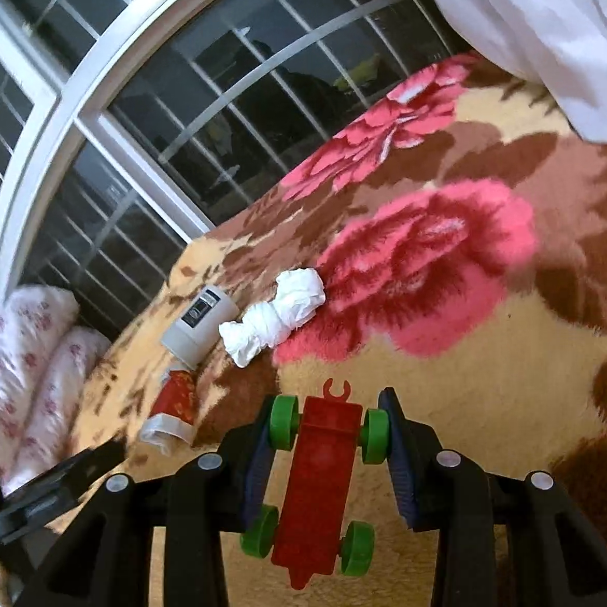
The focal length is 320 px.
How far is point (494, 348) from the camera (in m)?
0.139
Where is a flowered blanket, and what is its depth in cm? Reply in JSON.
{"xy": [509, 405], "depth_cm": 11.6}
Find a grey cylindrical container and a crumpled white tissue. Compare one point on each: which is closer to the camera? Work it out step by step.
Grey cylindrical container: at (198, 324), depth ≈ 28.3 cm
Crumpled white tissue: at (276, 319), depth ≈ 22.8 cm
Comparison: 22.8 < 28.3
Answer: crumpled white tissue
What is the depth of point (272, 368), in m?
0.232
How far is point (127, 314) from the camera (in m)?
0.876
